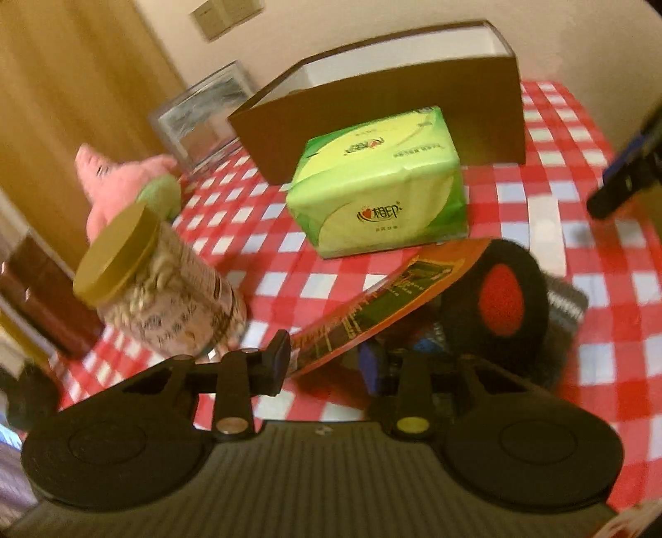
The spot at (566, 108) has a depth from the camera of 11.2 inches.
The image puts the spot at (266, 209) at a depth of 15.4 inches.
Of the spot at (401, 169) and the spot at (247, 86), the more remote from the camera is the spot at (247, 86).
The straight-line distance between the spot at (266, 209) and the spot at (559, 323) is 13.6 inches.
